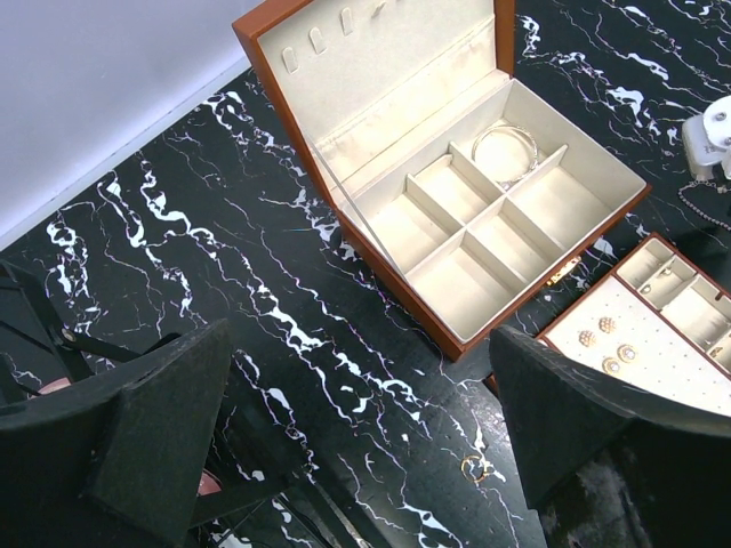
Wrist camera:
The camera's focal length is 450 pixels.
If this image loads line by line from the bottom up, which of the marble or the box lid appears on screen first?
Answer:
the marble
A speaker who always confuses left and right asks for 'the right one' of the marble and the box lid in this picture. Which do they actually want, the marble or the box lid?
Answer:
the marble
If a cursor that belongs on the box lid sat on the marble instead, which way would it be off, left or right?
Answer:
left
